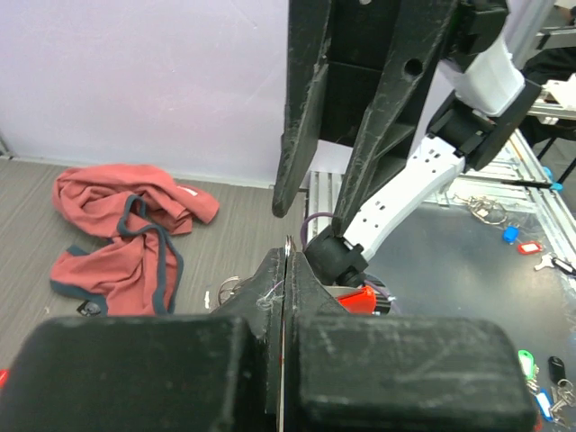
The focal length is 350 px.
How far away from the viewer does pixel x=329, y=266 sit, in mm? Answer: Roughly 485 mm.
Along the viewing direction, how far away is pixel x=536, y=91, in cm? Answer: Pixel x=536, y=91 sits about 42.8 cm away.
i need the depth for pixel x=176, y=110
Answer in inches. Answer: Pixel x=176, y=110 sits about 27.8 in away.
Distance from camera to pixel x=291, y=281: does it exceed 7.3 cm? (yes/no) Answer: Yes
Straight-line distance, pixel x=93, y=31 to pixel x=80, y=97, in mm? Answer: I'd say 147 mm.
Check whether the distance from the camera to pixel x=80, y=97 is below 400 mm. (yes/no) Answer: No
